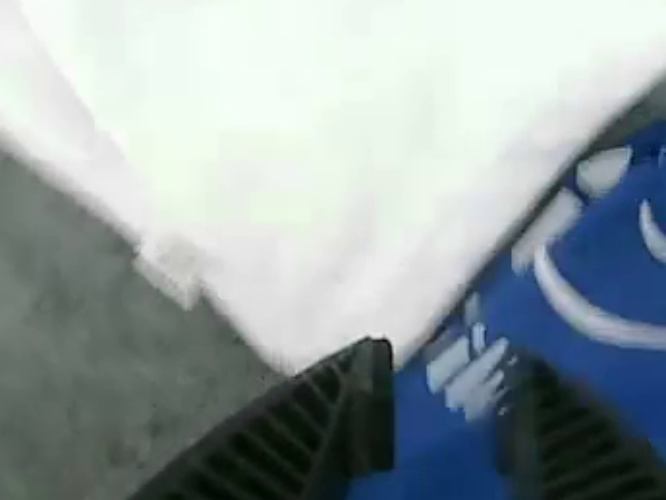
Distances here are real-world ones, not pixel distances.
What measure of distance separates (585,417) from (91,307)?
14.8 cm

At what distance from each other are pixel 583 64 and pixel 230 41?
85mm

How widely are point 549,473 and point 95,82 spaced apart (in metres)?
0.148

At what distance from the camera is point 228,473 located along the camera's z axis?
0.105 metres

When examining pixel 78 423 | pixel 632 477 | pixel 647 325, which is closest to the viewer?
pixel 632 477

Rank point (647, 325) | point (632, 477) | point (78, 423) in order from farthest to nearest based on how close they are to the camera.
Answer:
point (78, 423), point (647, 325), point (632, 477)

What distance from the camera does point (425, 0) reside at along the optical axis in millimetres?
203

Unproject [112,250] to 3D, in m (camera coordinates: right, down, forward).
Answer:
(-0.053, 0.000, 0.221)

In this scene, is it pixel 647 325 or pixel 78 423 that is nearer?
pixel 647 325

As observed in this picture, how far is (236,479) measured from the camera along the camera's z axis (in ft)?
0.341

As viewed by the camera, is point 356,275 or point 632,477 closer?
point 632,477

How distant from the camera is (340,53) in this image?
0.678ft

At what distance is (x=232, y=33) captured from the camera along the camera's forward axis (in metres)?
0.204

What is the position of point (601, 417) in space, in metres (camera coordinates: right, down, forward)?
(0.034, 0.022, 0.109)

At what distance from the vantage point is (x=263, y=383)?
23.5 cm

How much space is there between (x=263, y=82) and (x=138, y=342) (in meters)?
0.074

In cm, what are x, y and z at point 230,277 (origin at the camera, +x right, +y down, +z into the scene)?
(-2.5, 0.7, 22.5)

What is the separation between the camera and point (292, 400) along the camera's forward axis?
0.393ft

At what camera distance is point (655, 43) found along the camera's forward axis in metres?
0.206

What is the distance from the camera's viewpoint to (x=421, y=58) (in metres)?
0.208

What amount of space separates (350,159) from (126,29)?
5.8 cm
